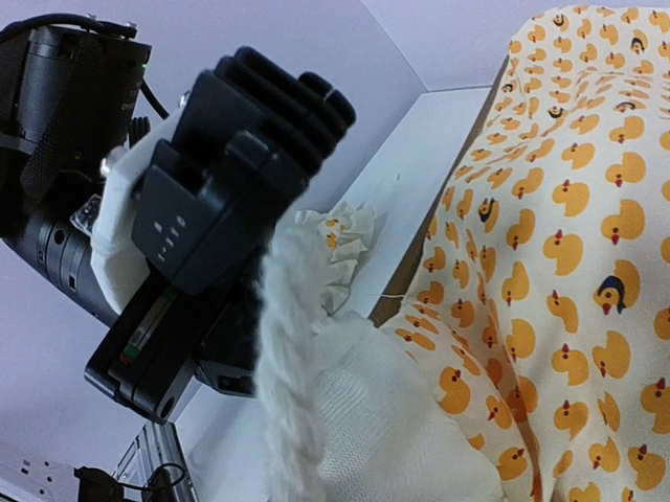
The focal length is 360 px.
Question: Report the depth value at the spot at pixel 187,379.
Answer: 10.5 cm

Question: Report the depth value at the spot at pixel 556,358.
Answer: 10.5 cm

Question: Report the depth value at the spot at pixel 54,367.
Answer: 40.7 cm

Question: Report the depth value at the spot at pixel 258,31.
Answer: 44.5 cm

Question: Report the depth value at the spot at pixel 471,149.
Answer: 22.0 cm

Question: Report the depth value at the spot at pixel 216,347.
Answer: 10.6 cm

